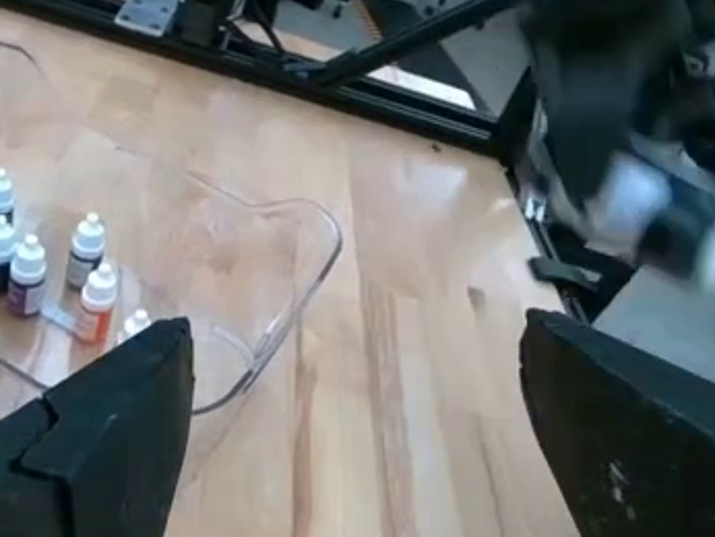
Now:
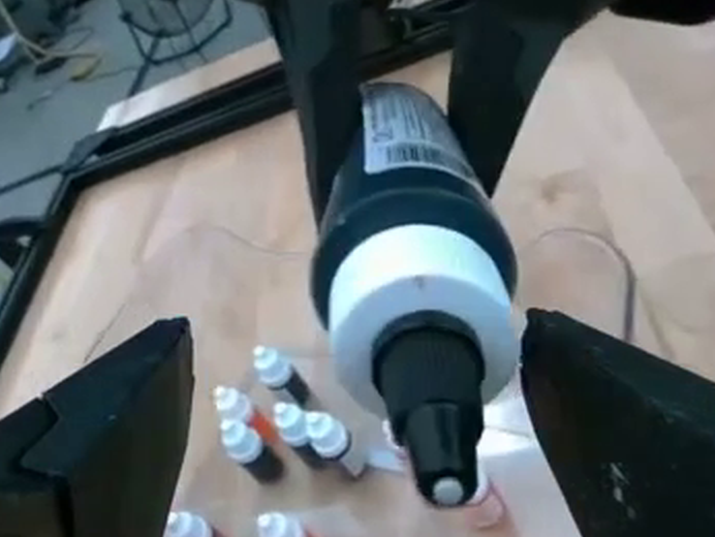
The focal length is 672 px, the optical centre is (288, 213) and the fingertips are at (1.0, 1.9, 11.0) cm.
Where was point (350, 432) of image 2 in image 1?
[47, 274]
